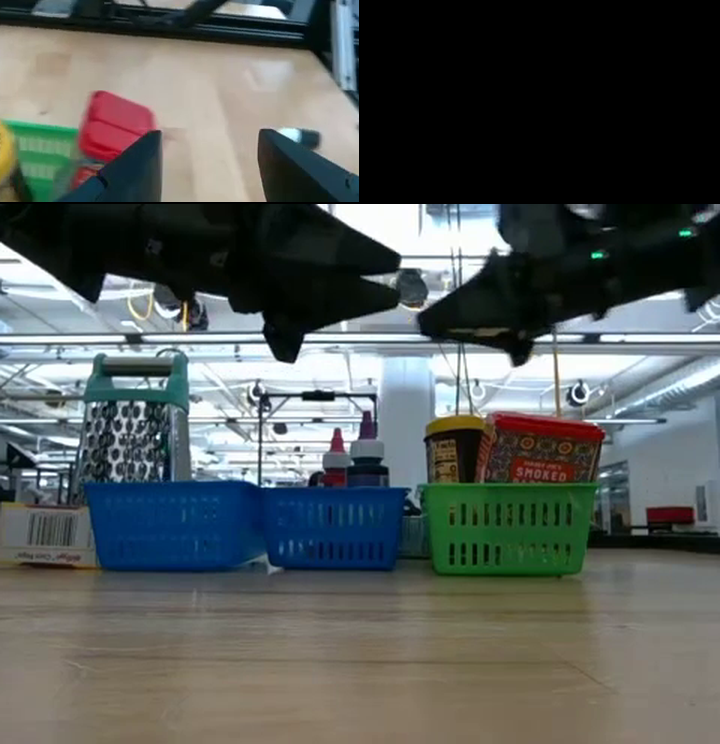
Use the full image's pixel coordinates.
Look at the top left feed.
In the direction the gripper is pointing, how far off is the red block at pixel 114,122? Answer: 3.8 in.
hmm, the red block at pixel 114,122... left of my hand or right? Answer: The red block at pixel 114,122? left.
